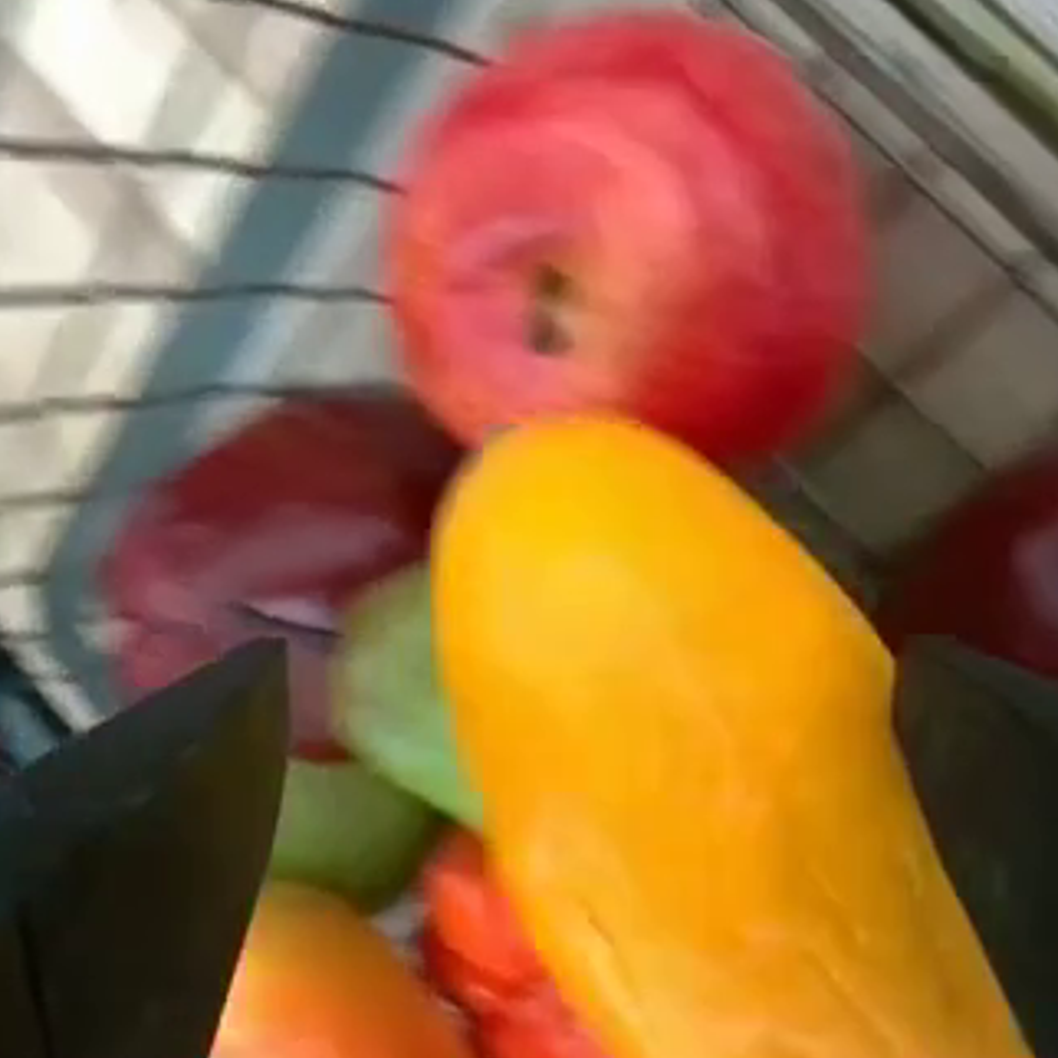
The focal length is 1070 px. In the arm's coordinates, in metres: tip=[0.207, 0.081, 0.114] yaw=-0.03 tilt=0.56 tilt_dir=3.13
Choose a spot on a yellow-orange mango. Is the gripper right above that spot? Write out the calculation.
Yellow-orange mango: at (698, 757)
Spot straight below the gripper: (632, 636)
Gap right in the image ≈ 0.010 m
Gap up in the image ≈ -0.010 m
Image right, in the arm's axes = (cos(yaw), sin(yaw)) = (cos(-0.03), sin(-0.03)) = (1.000, -0.030)
Image up, in the arm's axes = (-sin(yaw), cos(yaw)) = (0.030, 1.000)
Move = gap right × image right + gap up × image up = 0.010 × (1.000, -0.030) + (-0.010) × (0.030, 1.000) = (0.010, -0.010) m
Target = tip + move = (0.207, 0.081) + (0.010, -0.010) = (0.217, 0.071) m
Length of the move = √(0.010² + (-0.010)²) = 0.014 m
Lined up (within 0.02 m)? 0.014 < 0.02, so yes
